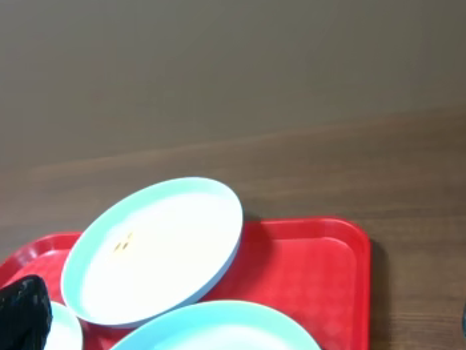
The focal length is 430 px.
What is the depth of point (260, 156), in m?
0.593
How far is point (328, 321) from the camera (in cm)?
31.8
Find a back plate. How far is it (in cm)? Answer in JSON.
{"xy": [155, 249], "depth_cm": 44.4}
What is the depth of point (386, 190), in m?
0.443
